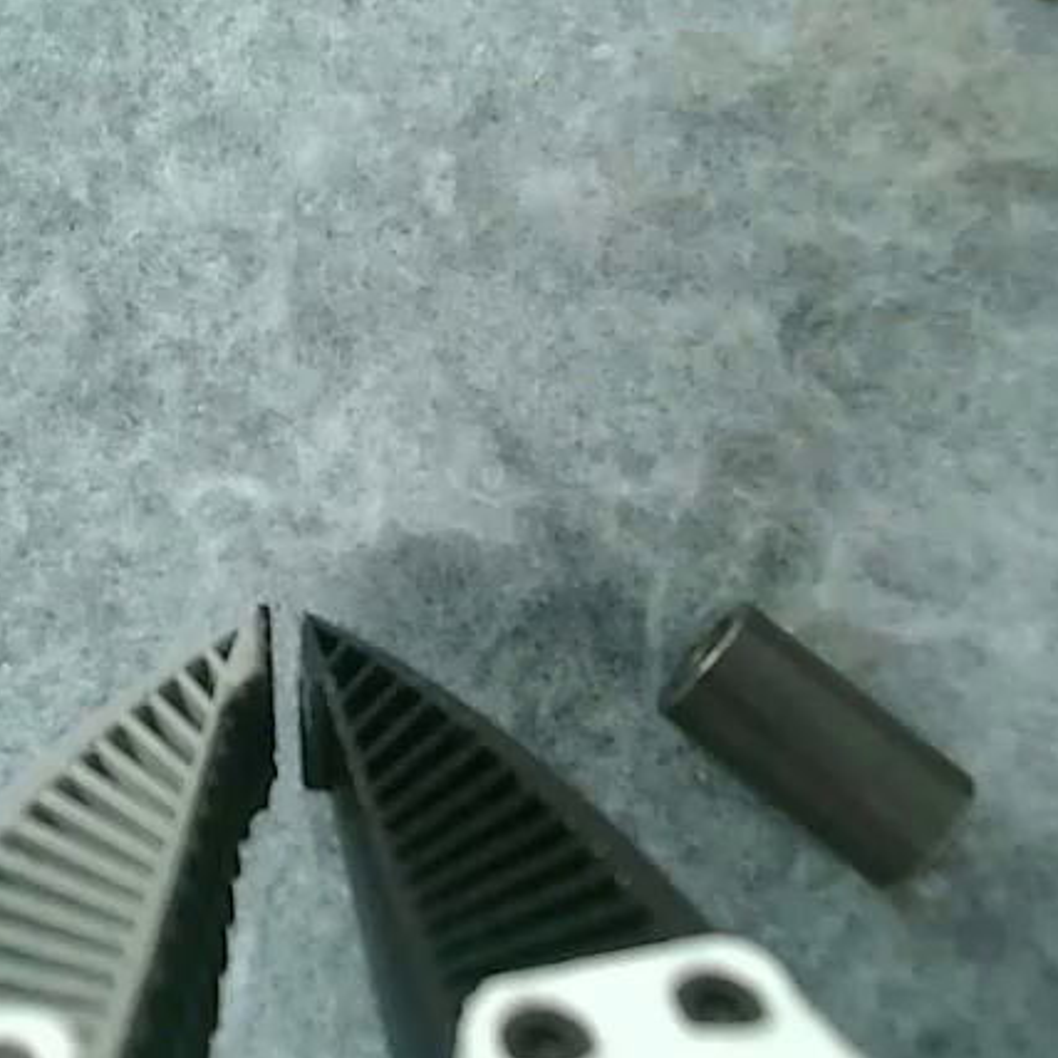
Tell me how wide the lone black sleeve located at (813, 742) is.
about 0.6 in
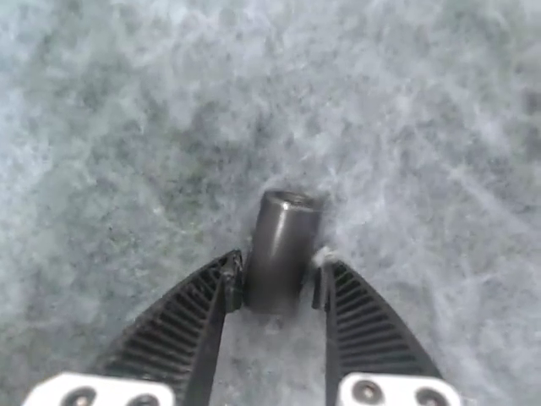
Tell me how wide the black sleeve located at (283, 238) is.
about 0.8 in
